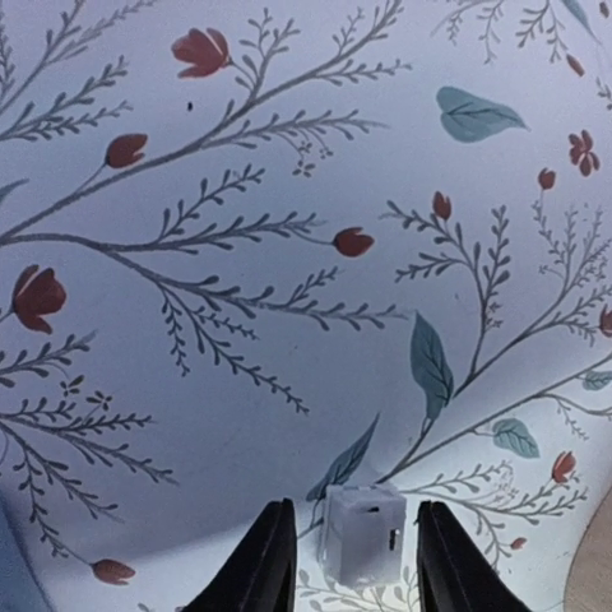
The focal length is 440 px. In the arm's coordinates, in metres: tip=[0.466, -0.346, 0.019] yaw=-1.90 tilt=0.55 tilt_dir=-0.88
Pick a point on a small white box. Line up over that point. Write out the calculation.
Small white box: pixel (364, 517)
Where the gripper would land: (356, 519)
Gap right in the picture ≈ 0.002 m
Gap up in the picture ≈ 0.001 m
Picture right, in the arm's axes = (cos(yaw), sin(yaw)) = (cos(-1.90), sin(-1.90)) = (-0.323, -0.946)
Picture up, in the arm's axes = (-sin(yaw), cos(yaw)) = (0.946, -0.323)
Move = gap right × picture right + gap up × picture up = 0.002 × (-0.323, -0.946) + 0.001 × (0.946, -0.323) = (0.000, -0.002) m
Goal = tip + move = (0.466, -0.346) + (0.000, -0.002) = (0.466, -0.348) m
Distance to move = √(0.000² + (-0.002)²) = 0.002 m
Lined up already (within 0.02 m)? 0.002 < 0.02, so yes
